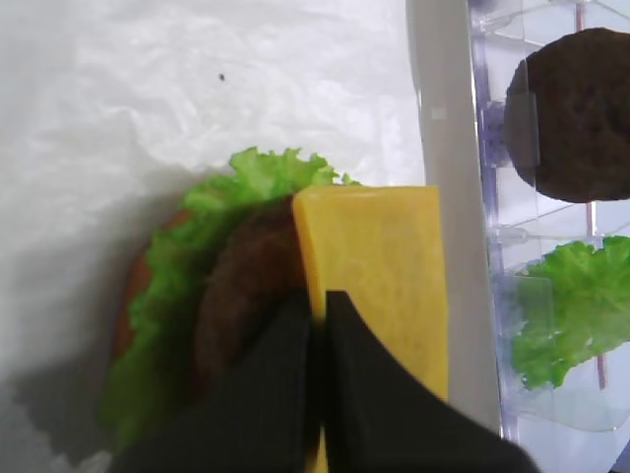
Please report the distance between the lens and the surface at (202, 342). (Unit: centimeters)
11.7 centimeters.

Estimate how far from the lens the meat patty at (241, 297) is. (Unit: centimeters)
11.6 centimeters.

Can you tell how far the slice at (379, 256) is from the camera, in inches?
5.7 inches.

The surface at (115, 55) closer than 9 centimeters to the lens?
No.

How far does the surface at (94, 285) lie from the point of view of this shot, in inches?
5.3 inches.

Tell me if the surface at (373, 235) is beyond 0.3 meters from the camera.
No.

